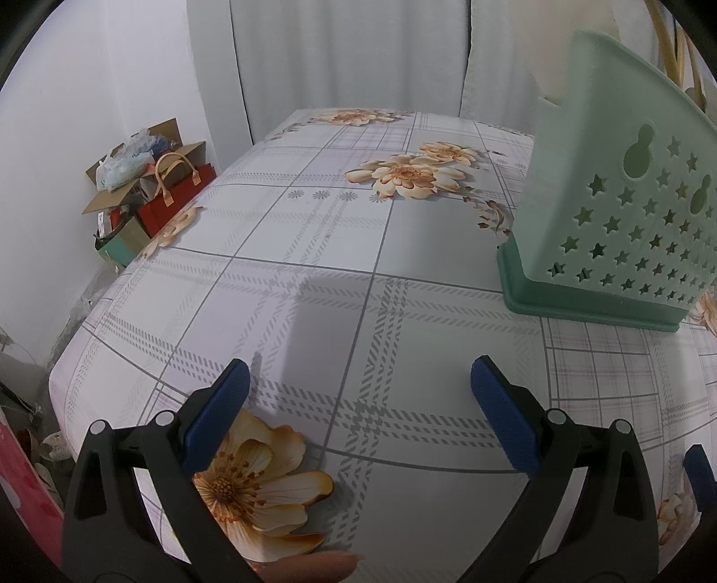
Seen from the camera, which is farther off, the spot at pixel 369,248 or the red paper bag at 174,197? Tell me briefly.
=> The farther one is the red paper bag at 174,197.
Find the real distance, not the image one, between the red paper bag at 174,197 and the white curtain at 349,58. Tell me briefly.
=> My estimate is 85.0 centimetres.
The worktop at 313,277 is how far from the camera? Tell me briefly.
=> Looks like 15.5 centimetres.
Can you tell how far the white curtain at 349,58 is from the camera? Tell me briefly.
=> It's about 80.8 centimetres away.
Based on this photo, what's the distance between the worktop at 313,277 and the spot at pixel 528,242? Tell me briefly.
=> Somewhere around 11.8 centimetres.
